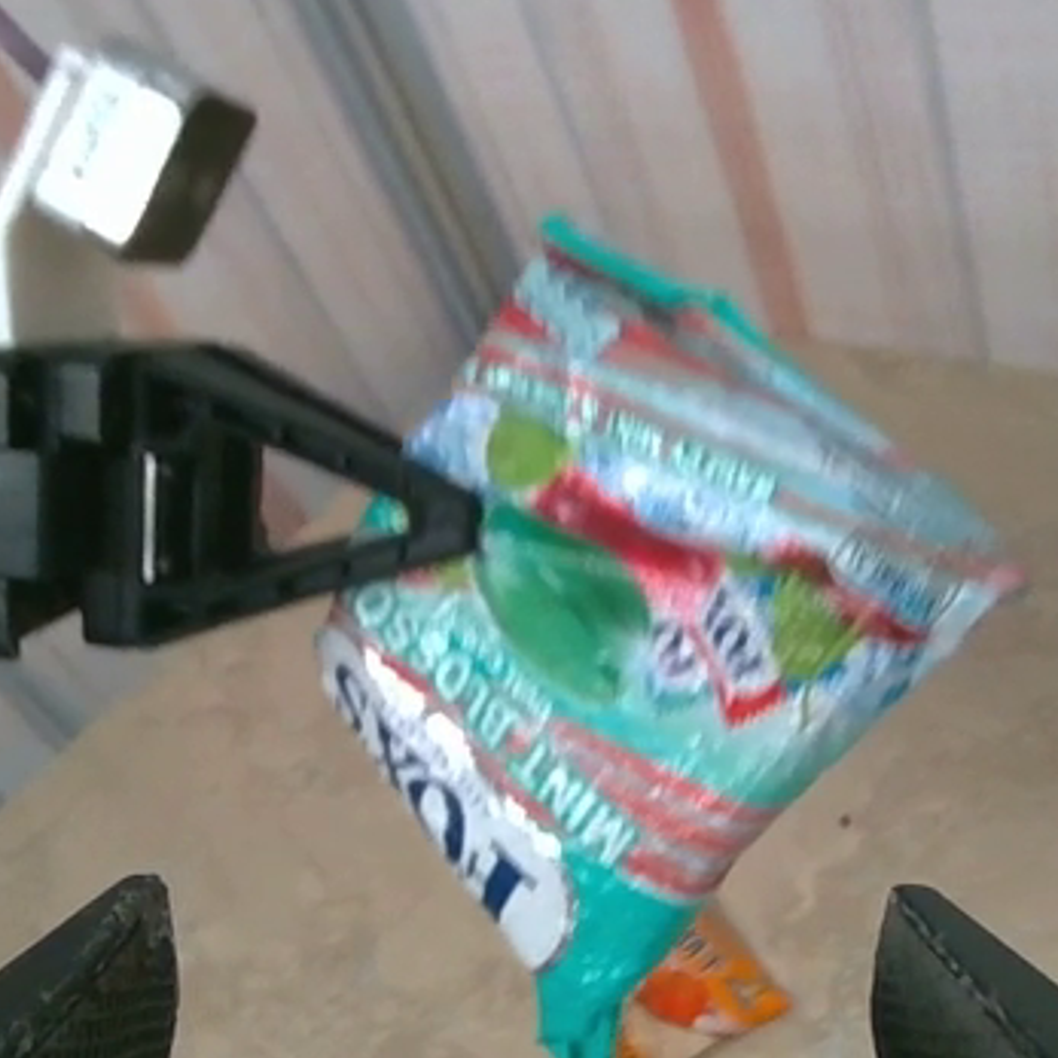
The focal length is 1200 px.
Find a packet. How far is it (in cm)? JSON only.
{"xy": [711, 577], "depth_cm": 24.1}
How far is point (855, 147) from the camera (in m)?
0.676
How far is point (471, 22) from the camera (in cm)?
82.5
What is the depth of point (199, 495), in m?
0.267
